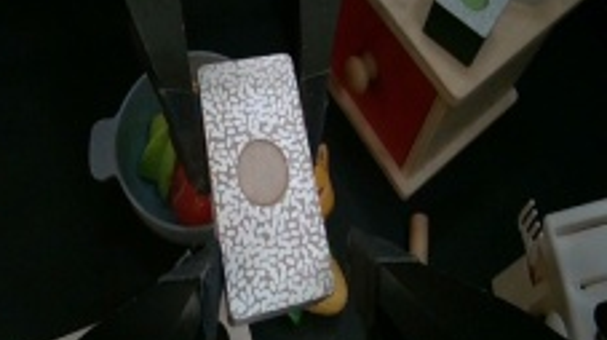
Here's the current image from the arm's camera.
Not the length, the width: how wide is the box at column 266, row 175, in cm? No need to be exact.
Around 4cm.
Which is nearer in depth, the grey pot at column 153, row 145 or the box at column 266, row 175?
The box.
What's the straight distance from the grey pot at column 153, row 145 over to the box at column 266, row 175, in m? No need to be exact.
Around 0.19m.
